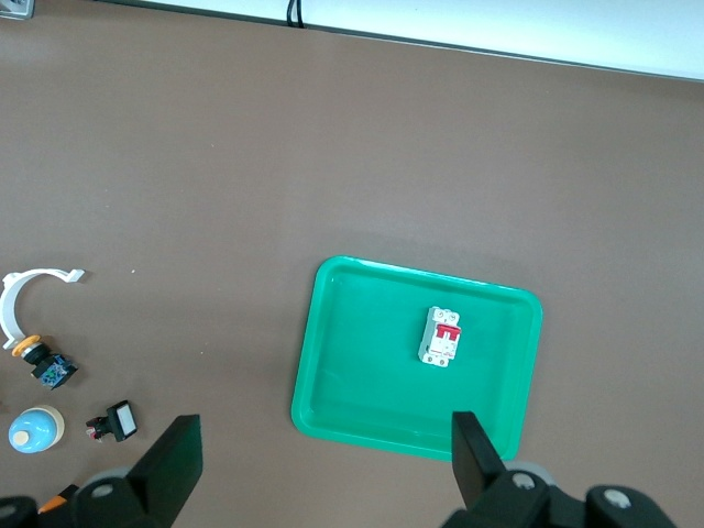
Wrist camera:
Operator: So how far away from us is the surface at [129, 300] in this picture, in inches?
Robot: It's about 24.8 in away.
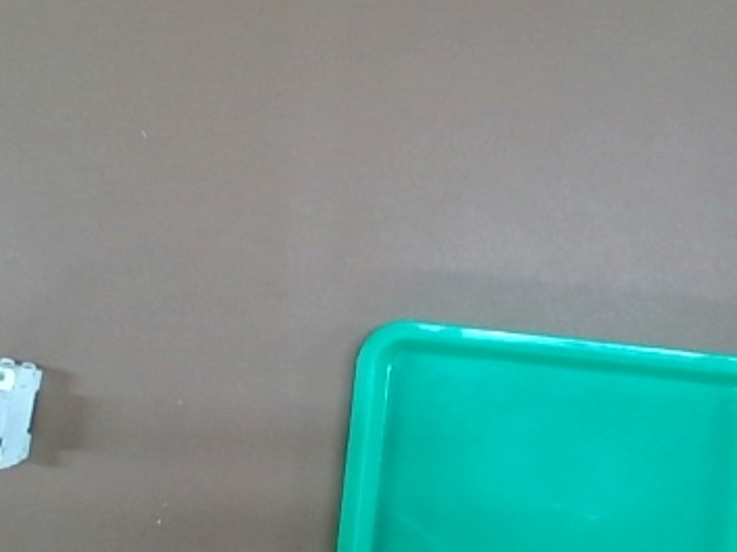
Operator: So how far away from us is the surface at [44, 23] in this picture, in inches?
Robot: It's about 26.8 in away.
